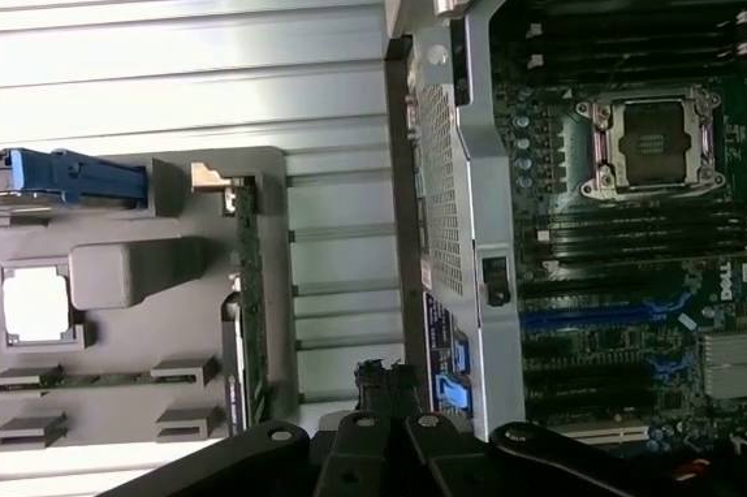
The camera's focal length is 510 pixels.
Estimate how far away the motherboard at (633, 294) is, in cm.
35.2
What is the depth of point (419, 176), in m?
0.331
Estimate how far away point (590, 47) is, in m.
0.346
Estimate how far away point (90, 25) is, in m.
0.364
